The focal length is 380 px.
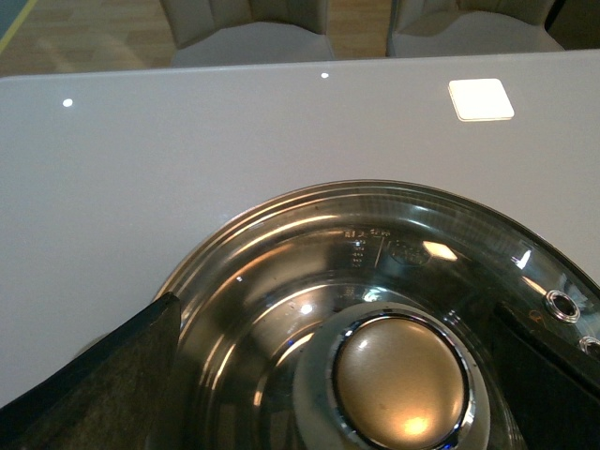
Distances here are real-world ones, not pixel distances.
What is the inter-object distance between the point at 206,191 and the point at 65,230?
15.7cm

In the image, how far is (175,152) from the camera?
0.456m

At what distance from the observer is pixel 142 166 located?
0.447 metres

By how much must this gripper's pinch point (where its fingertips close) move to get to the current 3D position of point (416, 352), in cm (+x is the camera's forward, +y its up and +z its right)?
(1.7, -1.7, 2.8)

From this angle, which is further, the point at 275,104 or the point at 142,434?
the point at 275,104

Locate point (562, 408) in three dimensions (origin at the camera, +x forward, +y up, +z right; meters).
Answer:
(0.075, -0.036, 0.053)

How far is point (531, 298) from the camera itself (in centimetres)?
19.3

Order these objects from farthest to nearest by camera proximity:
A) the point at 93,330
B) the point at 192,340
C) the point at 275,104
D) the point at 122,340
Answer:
1. the point at 275,104
2. the point at 93,330
3. the point at 192,340
4. the point at 122,340

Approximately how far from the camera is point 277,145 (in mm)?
453

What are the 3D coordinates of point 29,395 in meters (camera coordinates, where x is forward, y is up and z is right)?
(0.064, -0.028, -0.046)

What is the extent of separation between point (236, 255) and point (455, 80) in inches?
17.22

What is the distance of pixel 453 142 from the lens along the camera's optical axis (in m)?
0.446

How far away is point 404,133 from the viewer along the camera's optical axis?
456 millimetres

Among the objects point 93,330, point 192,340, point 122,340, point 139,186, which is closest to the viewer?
point 122,340

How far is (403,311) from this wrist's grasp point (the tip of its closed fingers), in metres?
0.038

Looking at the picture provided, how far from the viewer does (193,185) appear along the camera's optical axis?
0.428m

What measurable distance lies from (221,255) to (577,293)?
0.608ft

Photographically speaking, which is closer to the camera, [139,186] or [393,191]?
[393,191]

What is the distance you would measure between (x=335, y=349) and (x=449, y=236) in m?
0.128

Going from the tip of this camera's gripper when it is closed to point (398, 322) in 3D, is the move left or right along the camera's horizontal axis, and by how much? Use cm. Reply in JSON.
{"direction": "right", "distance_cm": 2.4}

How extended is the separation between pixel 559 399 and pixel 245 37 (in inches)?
47.61

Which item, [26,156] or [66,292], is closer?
[66,292]

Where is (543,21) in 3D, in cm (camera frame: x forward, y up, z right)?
(104.1, 58.8, 68.4)

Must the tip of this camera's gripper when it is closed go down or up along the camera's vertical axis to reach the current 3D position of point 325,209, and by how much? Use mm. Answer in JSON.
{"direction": "up", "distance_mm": 34}

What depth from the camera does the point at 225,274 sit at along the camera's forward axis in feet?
0.703

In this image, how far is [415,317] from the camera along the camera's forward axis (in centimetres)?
12.6

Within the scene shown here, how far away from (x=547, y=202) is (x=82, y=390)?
0.453 m
